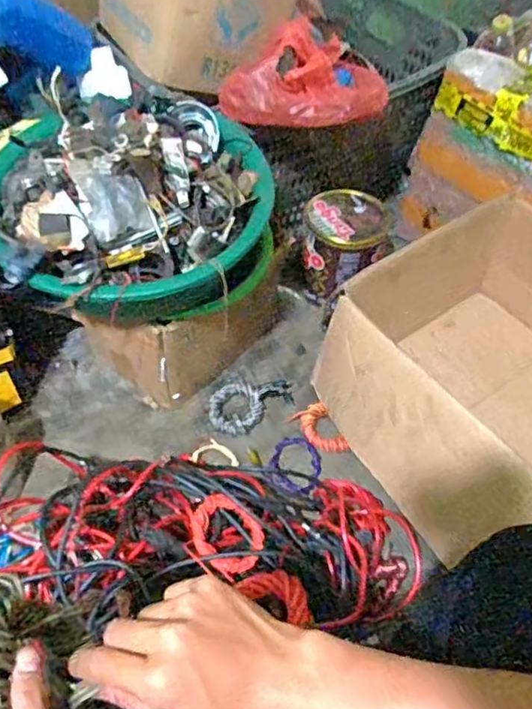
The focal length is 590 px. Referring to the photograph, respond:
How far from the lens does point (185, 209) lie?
2.271 ft

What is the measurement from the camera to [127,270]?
0.673m

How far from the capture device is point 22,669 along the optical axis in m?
0.311

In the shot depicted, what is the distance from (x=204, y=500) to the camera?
2.248 feet

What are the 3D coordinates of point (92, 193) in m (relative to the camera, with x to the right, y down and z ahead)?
(-0.189, -0.175, 0.646)

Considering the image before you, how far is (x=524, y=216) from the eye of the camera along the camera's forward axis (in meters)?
0.942

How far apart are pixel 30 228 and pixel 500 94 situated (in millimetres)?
763

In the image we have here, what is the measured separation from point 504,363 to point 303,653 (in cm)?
76.3

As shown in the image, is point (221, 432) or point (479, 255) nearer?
point (221, 432)

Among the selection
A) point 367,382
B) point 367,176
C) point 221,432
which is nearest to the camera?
point 367,382

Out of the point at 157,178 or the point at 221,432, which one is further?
the point at 221,432

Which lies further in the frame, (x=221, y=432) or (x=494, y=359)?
(x=494, y=359)

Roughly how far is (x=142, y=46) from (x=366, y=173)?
442 millimetres

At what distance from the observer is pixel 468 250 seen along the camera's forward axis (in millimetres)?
1007

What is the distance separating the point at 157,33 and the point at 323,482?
690 millimetres

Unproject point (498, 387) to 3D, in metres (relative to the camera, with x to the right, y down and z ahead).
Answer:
(0.372, 0.054, 0.949)

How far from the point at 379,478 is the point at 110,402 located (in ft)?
1.443

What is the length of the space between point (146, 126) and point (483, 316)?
0.642 metres

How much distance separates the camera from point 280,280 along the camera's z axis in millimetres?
1041

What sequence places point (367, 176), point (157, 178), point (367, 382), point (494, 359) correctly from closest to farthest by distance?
1. point (157, 178)
2. point (367, 382)
3. point (494, 359)
4. point (367, 176)

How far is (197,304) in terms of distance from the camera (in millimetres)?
733

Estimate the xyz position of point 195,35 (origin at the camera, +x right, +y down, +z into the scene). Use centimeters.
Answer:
(-10.0, -44.6, 85.0)

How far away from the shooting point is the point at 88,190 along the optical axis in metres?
0.649
